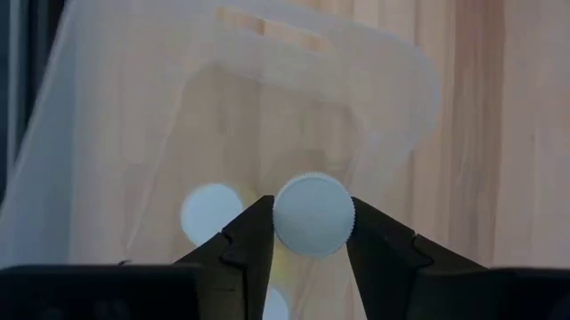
[request] Estimate the camera's range to the white-capped medicine bottle at column 311, row 213.
[A] 90 millimetres
[B] 196 millimetres
[C] 425 millimetres
[D] 922 millimetres
[reply] A
[request] How much distance lies between the point at column 403, row 207 and the white-capped medicine bottle at column 311, row 213, point to point?
[A] 193 millimetres
[B] 102 millimetres
[reply] B
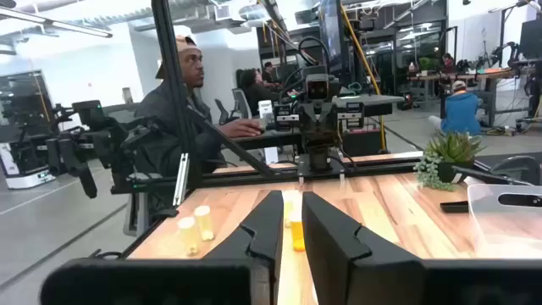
[request] Estimate the camera's range to the point at column 507, row 108.
[A] 796 millimetres
[B] 1712 millimetres
[C] 3685 millimetres
[D] 370 millimetres
[reply] C
[request] How much distance lies between the point at column 507, row 108 and the point at column 386, row 25, point to point?
[A] 4530 millimetres
[B] 2139 millimetres
[C] 20330 millimetres
[D] 9597 millimetres
[reply] B
